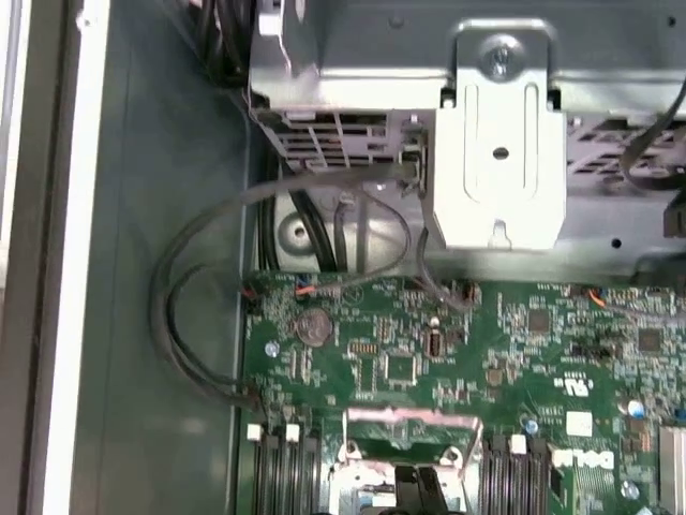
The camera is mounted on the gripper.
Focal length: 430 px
Give the depth of the spot at pixel x=336, y=287 relative to the camera. -> approximately 9.0 inches
Depth reading at the spot at pixel x=372, y=380? -> approximately 8.9 inches
How far away from the viewer does the spot at pixel x=341, y=386 sit? -> approximately 8.9 inches
Camera distance of the spot at pixel x=581, y=426? -> approximately 8.7 inches
What's the z-distance of the spot at pixel x=295, y=261 from the camera? -> approximately 9.3 inches
